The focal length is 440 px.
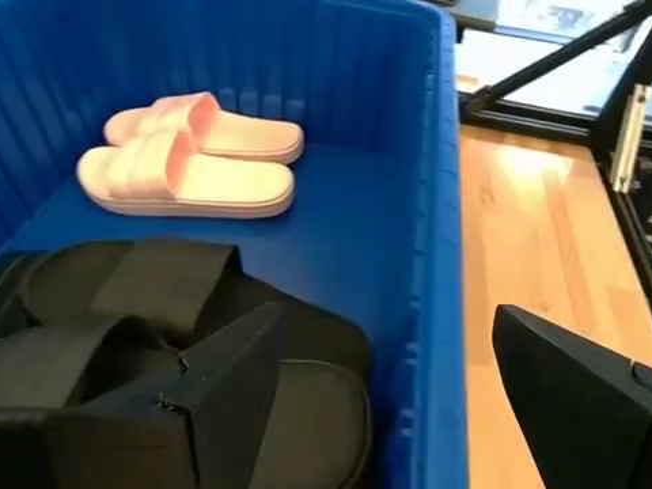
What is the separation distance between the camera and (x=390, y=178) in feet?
1.950

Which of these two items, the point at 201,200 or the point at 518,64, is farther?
the point at 518,64

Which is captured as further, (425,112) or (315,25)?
(315,25)

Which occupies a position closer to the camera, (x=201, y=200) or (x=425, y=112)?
(x=425, y=112)

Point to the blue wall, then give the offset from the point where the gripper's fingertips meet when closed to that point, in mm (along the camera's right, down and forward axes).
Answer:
[429,245], offset (43, -20, 135)

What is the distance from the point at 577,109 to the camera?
0.749 m

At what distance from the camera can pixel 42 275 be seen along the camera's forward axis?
1.156 ft

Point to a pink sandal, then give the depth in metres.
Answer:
[184, 155], 0.532 metres

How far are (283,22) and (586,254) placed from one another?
1.572 feet

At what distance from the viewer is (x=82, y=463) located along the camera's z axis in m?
0.041

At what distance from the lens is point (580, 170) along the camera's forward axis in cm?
67.6

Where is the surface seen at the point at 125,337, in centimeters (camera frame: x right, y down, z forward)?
(-12.6, 5.9, 28.0)

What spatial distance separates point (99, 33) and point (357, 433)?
22.46 inches

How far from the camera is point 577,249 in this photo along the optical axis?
1.810 feet

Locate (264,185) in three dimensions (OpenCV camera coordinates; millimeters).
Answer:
(-72, -69, 521)

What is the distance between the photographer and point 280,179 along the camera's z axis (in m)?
0.528

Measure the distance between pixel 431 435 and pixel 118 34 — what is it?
0.610 meters

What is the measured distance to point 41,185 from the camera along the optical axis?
19.64 inches

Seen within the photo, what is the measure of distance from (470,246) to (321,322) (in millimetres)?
263
